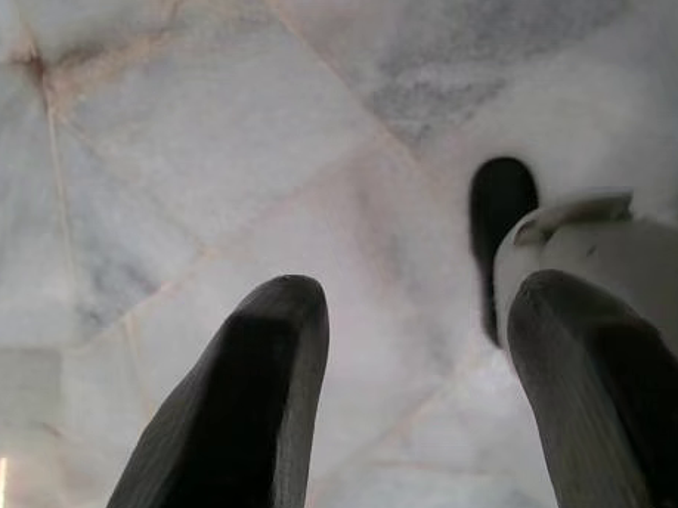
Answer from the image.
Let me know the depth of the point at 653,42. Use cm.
That's 56.5 cm.

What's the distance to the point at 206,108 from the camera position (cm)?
It's about 64.3 cm away.

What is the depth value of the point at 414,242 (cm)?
It's roughly 64.1 cm from the lens.

